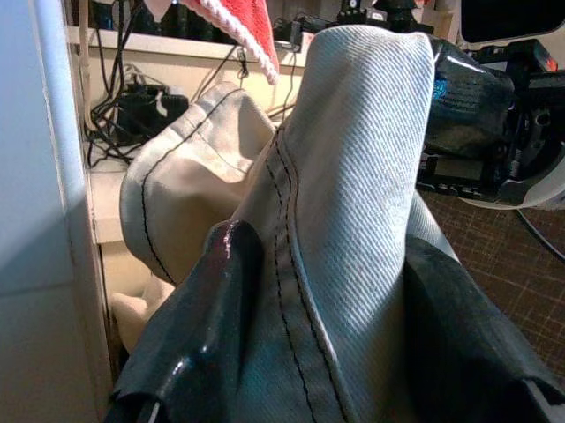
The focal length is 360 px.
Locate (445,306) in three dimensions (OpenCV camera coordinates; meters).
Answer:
(0.028, 0.016, 0.062)

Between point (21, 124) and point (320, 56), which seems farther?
point (21, 124)

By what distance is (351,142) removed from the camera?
2.98 inches

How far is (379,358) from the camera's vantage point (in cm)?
6.8

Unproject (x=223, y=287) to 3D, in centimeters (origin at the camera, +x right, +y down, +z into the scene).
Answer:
(-1.2, 1.4, 6.8)

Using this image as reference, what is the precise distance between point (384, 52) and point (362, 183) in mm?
31

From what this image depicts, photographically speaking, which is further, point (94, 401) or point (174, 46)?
point (174, 46)

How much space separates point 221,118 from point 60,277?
0.143 m

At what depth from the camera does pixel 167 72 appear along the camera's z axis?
895mm

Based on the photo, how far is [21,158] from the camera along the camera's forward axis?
0.617 ft

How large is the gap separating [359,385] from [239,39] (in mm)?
295

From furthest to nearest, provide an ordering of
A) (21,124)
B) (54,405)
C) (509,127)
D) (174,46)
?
(174,46), (54,405), (21,124), (509,127)

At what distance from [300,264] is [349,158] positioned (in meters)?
0.024

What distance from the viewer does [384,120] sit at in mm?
77

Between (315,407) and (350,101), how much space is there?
6.2cm

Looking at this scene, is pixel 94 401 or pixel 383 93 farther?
pixel 94 401

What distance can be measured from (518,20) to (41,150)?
0.235 meters

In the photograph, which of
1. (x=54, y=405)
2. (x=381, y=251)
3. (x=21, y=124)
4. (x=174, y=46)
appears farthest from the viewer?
(x=174, y=46)

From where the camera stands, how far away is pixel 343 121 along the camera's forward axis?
0.256ft

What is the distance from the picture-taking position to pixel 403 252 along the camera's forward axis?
0.075 meters

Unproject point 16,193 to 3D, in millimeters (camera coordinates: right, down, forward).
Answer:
(-147, -10, 193)

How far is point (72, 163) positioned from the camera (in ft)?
0.664

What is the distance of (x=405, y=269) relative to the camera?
74mm
